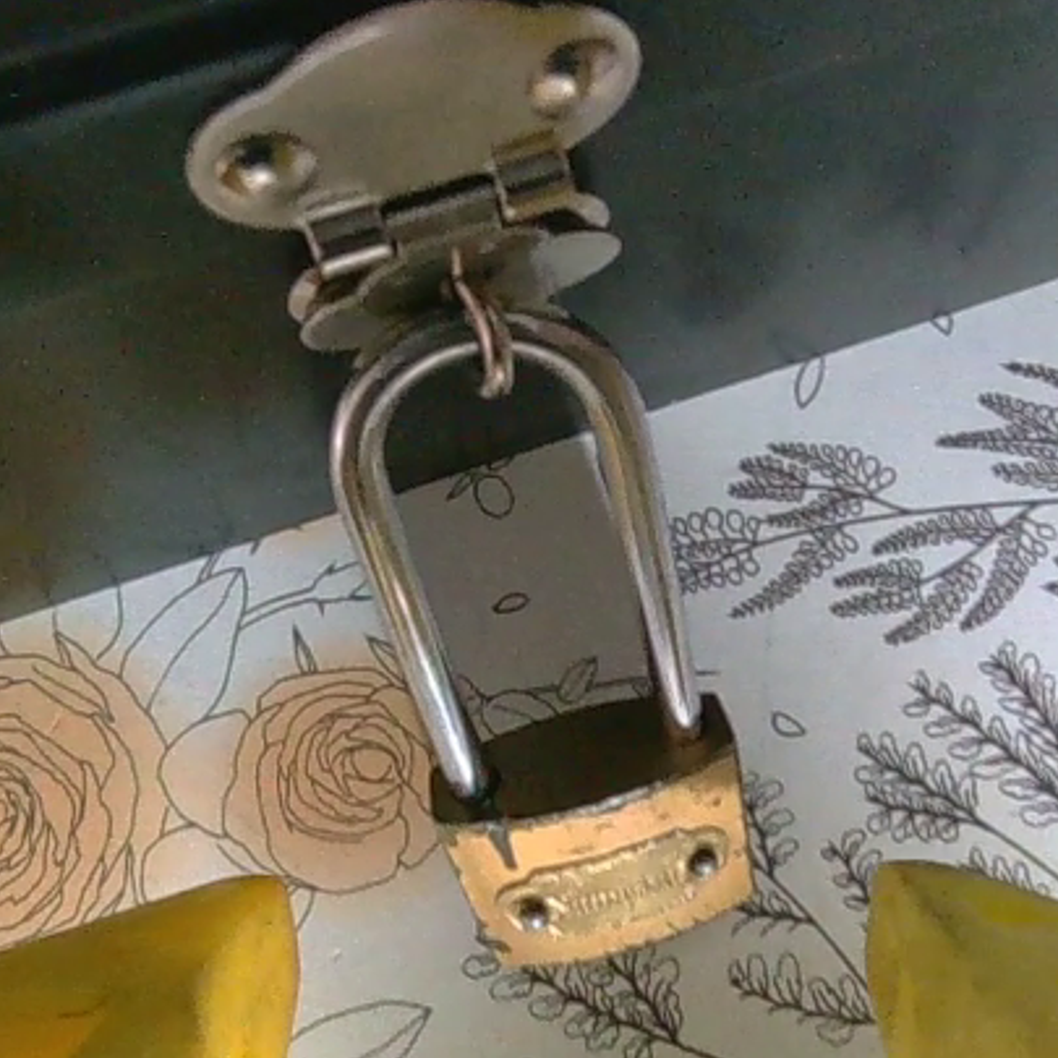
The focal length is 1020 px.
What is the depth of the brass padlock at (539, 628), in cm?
8.7
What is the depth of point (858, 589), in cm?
12.5
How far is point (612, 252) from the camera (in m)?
0.07
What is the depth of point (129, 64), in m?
0.04
